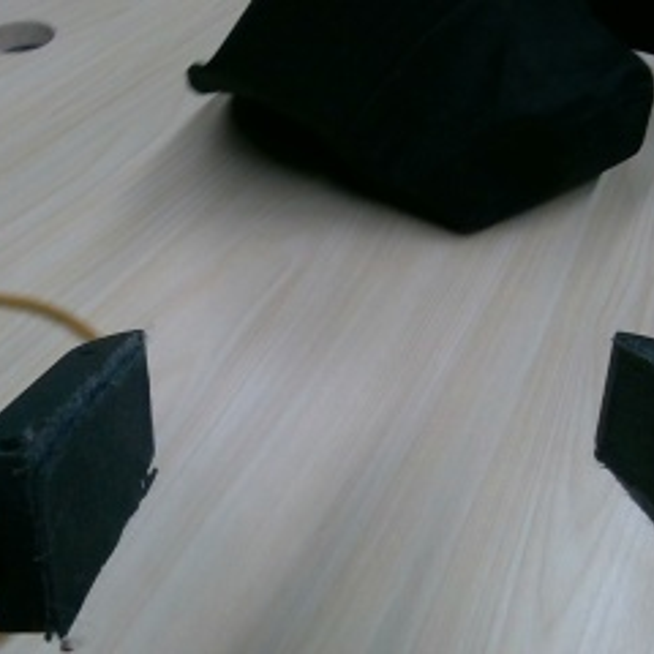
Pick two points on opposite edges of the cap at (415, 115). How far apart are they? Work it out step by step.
Physical span ~ 19.2 cm
Edge pixels: (276, 115), (647, 115)
Span in pixels = 647 - 276 = 371 px
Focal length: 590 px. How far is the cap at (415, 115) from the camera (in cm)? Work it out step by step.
Depth = focal length * physical span / span in pixels = 590 * 19.2 / 371 = 30.5 cm
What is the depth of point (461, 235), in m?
0.315
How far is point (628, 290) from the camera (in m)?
0.297
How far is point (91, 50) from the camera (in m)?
0.411
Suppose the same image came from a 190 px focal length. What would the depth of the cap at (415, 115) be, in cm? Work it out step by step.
Depth = focal length * physical span / span in pixels = 190 * 19.2 / 371 = 9.8 cm
